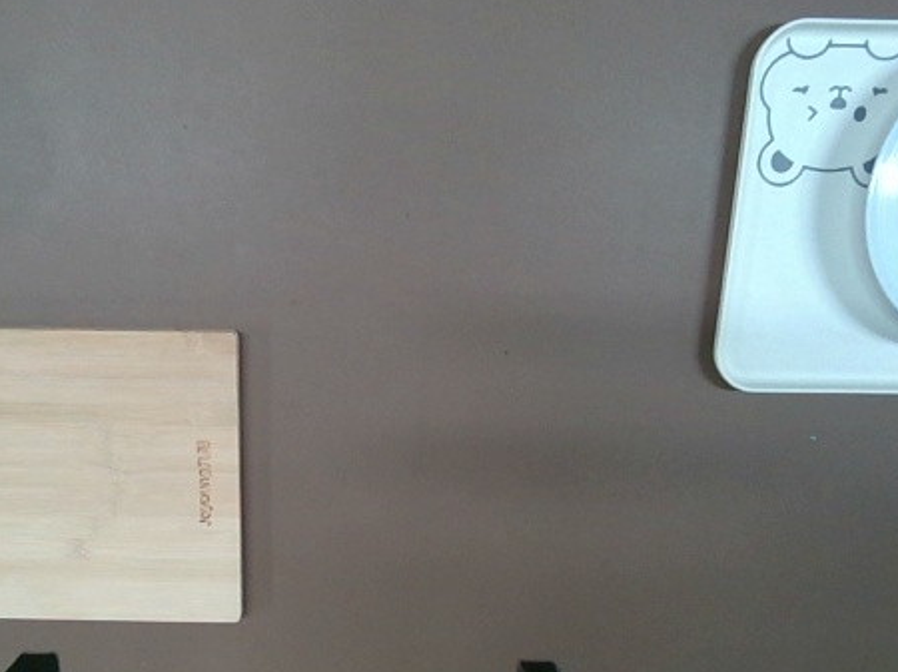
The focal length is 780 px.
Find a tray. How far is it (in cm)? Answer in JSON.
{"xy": [807, 324], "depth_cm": 58.7}
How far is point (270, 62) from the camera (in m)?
0.543
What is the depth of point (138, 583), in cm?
62.5
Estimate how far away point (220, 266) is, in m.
0.576
